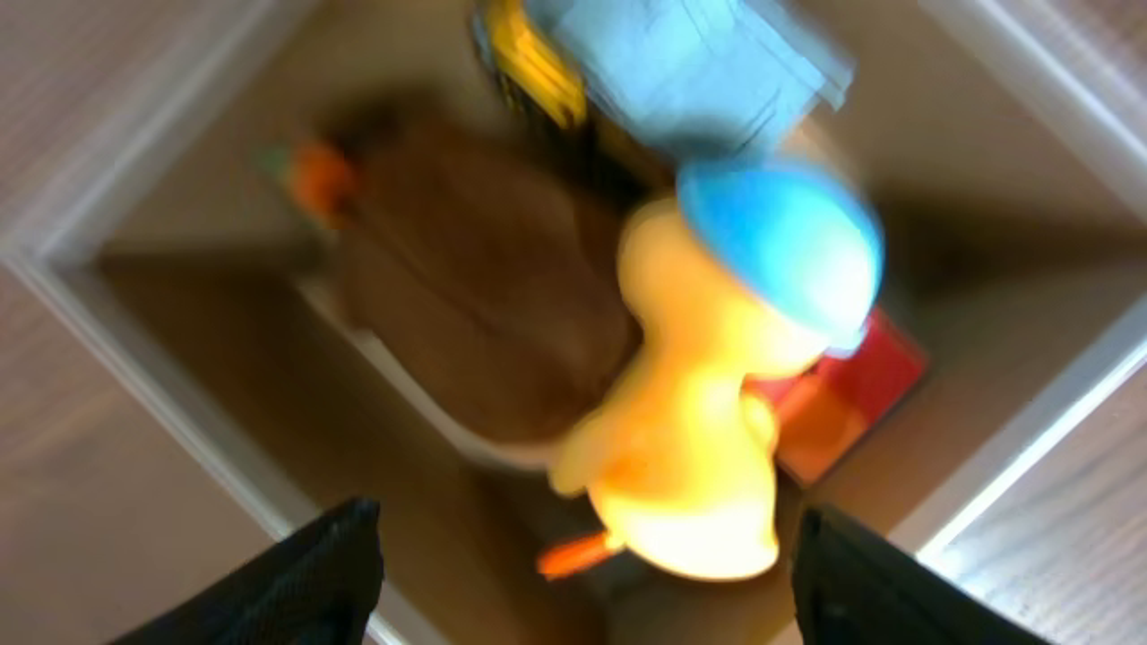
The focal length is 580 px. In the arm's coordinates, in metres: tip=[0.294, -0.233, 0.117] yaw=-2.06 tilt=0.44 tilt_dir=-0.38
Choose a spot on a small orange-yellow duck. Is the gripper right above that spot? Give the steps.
Small orange-yellow duck: pixel (750, 257)
Where the gripper would land: (581, 469)
Error right in the image ≈ 0.035 m
Error up in the image ≈ 0.048 m
Image right, in the arm's axes = (cos(yaw), sin(yaw)) = (cos(-2.06), sin(-2.06)) = (-0.470, -0.883)
Image up, in the arm's axes = (-sin(yaw), cos(yaw)) = (0.883, -0.470)
Move = error right · image right + error up · image up = 0.035 · (-0.470, -0.883) + 0.048 · (0.883, -0.470) = (0.026, -0.053) m
Target = tip + move = (0.294, -0.233) + (0.026, -0.053) = (0.320, -0.286) m
Distance to move = √(0.026² + (-0.053)²) = 0.059 m
Lined up (within 0.02 m)? 0.059 ≥ 0.02, so no
